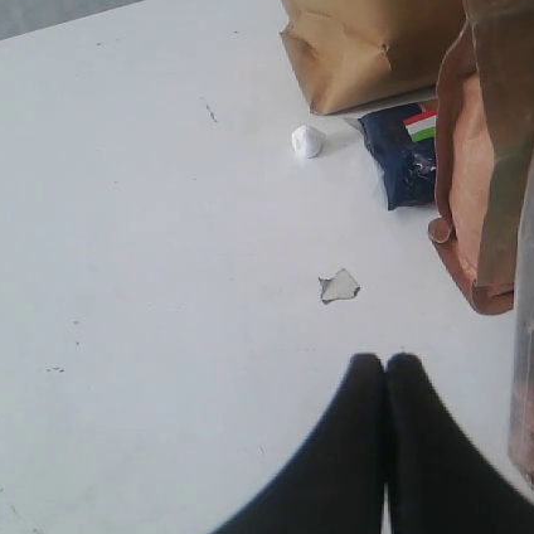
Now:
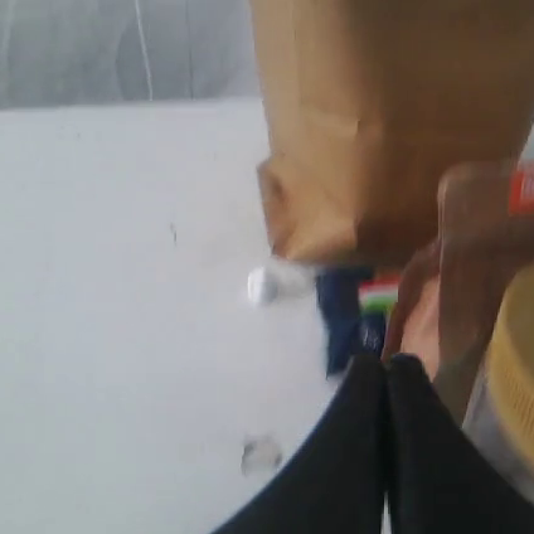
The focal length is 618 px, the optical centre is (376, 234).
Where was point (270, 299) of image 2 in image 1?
[317, 152]
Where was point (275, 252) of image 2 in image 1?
[314, 108]
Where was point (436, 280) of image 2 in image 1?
[475, 72]
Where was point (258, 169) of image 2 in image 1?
[282, 34]
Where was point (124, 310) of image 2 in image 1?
[178, 195]
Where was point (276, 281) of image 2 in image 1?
[320, 135]
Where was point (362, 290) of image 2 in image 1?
[407, 122]
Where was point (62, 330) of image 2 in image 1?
[125, 224]
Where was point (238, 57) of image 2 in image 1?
out of view
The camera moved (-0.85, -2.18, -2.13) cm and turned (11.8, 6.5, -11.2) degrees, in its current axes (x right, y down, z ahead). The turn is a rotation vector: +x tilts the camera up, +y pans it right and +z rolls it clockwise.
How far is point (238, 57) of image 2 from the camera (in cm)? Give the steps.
In image 1: out of view, so can't triangulate
Depth ~ 76.7 cm
